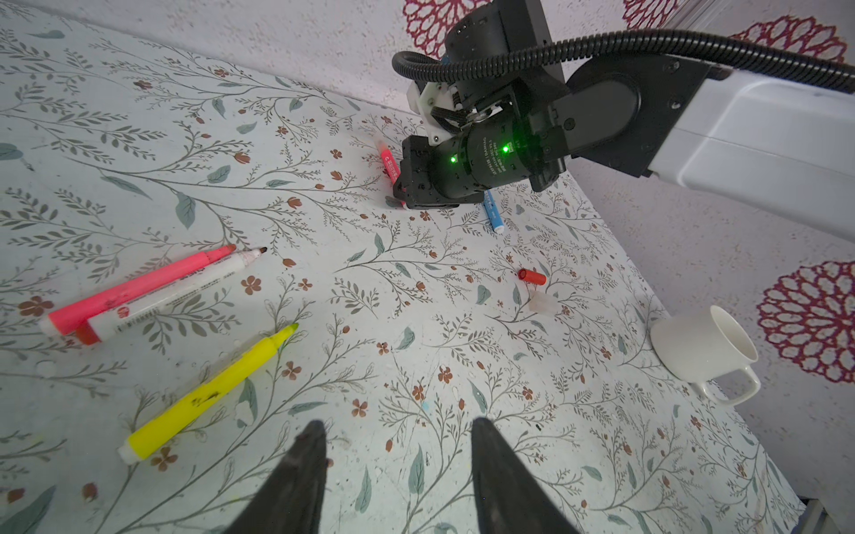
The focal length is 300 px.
[request] Moving straight from the camera at a steady speed, which of the pink pen at 63,321 or the red cap at 527,275 would be reached sooner?
[reply] the pink pen
[request] With y measured downward from the top of the image, whose center has the lower y number, the yellow pen at 158,430 or the red cap at 527,275?
[reply] the red cap
[request] If a grayscale depth render shows close things white and distant things black, which would be blacker, the red cap at 527,275 or the yellow pen at 158,430?
[reply] the red cap
[request] For a person standing opposite the camera and facing it, which side of the yellow pen at 158,430 is the red cap at 527,275 on from their point of view, right or left?
[reply] left
[request] Using clock directions with 12 straight ahead, is the pink pen at 63,321 nearer 3 o'clock or 9 o'clock for someone in front of the camera facing it?
[reply] 3 o'clock
[request] Hauling the yellow pen at 158,430 over to the red cap at 527,275, which side of the yellow pen at 158,430 is the leading side, left or right?
[reply] right
